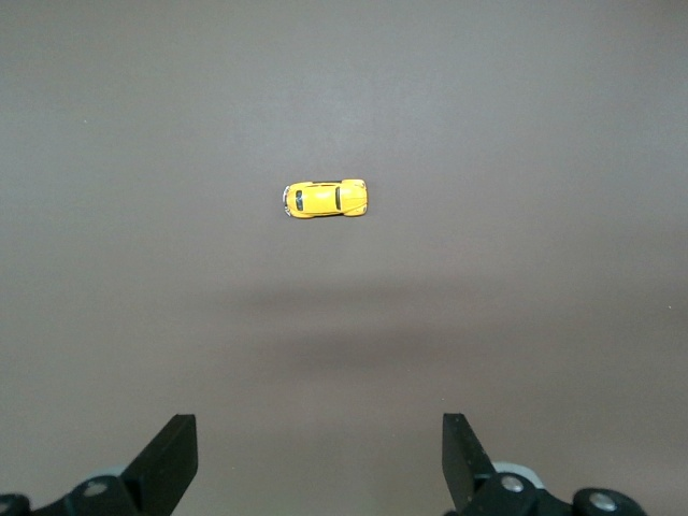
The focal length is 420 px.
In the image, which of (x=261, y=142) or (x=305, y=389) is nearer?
(x=261, y=142)

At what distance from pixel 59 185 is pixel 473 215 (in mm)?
561

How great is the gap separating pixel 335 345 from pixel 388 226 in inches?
7.29

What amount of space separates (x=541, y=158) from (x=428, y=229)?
0.175 meters

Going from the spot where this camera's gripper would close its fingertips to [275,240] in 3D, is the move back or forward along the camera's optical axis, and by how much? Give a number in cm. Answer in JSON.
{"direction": "forward", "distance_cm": 40.7}

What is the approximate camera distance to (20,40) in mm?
526

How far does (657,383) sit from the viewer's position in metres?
0.604

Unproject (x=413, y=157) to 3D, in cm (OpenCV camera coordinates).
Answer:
(8.7, -13.9, 55.0)

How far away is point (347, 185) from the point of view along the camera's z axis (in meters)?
0.542

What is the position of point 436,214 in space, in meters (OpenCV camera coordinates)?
(0.121, -0.065, 0.563)

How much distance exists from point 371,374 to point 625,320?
369 millimetres

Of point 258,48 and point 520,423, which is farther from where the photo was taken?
point 520,423

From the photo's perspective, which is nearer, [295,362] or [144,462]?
[144,462]

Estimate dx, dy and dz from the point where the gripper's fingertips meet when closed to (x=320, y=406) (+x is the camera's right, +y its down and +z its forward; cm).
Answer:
(-2.9, 15.0, 44.8)

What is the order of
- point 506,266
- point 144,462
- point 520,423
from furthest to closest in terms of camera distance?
point 520,423
point 506,266
point 144,462

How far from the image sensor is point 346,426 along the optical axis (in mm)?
618

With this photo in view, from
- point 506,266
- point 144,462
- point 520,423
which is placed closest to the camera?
point 144,462

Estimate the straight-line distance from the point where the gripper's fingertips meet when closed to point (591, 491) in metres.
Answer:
0.096

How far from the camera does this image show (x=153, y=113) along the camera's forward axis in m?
0.542

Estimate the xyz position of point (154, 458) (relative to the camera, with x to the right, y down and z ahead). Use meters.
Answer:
(-0.056, 0.057, 0.119)

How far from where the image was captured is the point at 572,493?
0.633m

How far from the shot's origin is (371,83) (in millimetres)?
534

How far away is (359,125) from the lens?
544 millimetres

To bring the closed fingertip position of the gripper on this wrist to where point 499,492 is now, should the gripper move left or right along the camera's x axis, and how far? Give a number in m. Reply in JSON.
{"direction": "right", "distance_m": 0.047}

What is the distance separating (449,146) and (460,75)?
0.089 metres

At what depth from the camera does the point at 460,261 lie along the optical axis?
1.884 ft

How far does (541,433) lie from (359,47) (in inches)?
23.73
